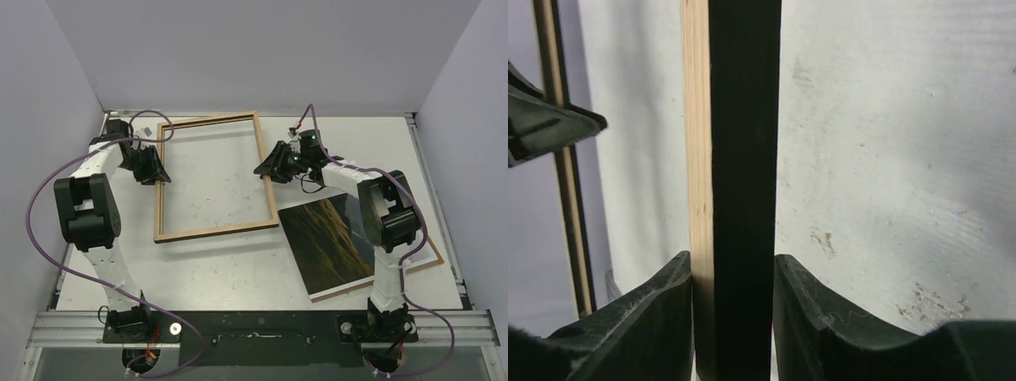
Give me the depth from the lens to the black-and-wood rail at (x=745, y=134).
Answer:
It's 9.3 cm away.
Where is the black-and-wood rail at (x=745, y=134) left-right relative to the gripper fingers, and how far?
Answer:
For the black-and-wood rail at (x=745, y=134): 0.4 cm right.
